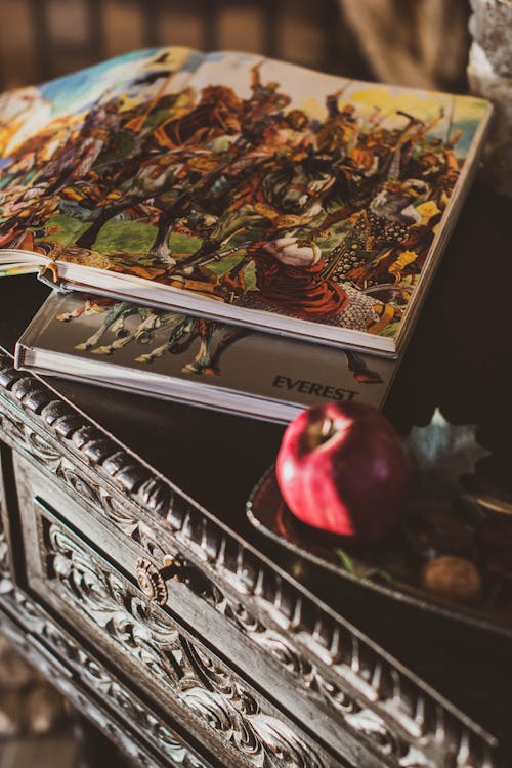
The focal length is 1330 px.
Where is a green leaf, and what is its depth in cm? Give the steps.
Pixel: (443, 451)
Endpoints: (404, 444), (487, 455)
Apparent size = √((487 − 404)² + (455 − 444)²) = 84 px
Real size ≈ 4.8 cm
Distance = focal length × real size ÷ apparent size = 1330 × 4.8 ÷ 84 = 76.0 cm
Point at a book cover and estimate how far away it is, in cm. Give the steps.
Pixel: (195, 359)
Endpoints: (26, 332), (388, 387)
Apparent size = √((388 − 26)² + (387 − 332)²) = 366 px
Real size ≈ 23.2 cm
Distance = focal length × real size ÷ apparent size = 1330 × 23.2 ÷ 366 = 84.3 cm
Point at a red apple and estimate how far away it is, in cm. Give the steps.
Pixel: (343, 470)
Endpoints: (307, 410), (382, 536)
Apparent size = √((382 − 307)² + (536 − 410)²) = 147 px
Real size ≈ 7.9 cm
Distance = focal length × real size ÷ apparent size = 1330 × 7.9 ÷ 147 = 71.5 cm
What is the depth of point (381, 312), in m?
0.844
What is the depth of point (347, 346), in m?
0.836
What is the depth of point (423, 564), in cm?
72.0
